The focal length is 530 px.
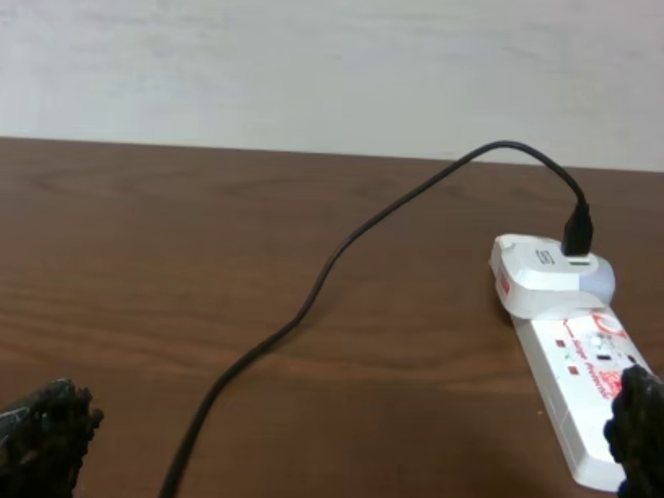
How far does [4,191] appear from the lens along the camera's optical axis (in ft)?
1.70

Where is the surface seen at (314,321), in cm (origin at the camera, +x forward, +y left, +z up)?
(36.9, 1.2, -5.0)

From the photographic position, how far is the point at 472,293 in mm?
401

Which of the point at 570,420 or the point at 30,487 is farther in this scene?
the point at 570,420

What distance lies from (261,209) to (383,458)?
281 millimetres

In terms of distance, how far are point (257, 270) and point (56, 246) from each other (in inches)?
6.84

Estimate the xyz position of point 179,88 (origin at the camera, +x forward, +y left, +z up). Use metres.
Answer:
(0.584, 0.169, 0.179)

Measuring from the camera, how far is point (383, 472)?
0.27 m

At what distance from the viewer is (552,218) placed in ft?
1.64

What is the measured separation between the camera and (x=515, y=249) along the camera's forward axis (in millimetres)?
349

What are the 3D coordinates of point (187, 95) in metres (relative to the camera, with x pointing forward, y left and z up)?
(0.587, 0.161, 0.172)

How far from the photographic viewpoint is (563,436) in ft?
0.94

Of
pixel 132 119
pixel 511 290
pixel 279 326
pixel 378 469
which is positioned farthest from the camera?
pixel 132 119

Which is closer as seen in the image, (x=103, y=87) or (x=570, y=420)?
(x=570, y=420)

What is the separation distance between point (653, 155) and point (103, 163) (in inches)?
24.50

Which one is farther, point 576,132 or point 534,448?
point 576,132

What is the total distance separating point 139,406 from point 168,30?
410 millimetres

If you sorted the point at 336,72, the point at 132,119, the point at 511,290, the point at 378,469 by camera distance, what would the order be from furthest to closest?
1. the point at 132,119
2. the point at 336,72
3. the point at 511,290
4. the point at 378,469

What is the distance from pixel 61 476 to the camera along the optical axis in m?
0.09

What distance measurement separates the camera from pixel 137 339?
1.145 feet

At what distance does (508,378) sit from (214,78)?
43.7 cm

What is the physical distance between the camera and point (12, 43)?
566 millimetres
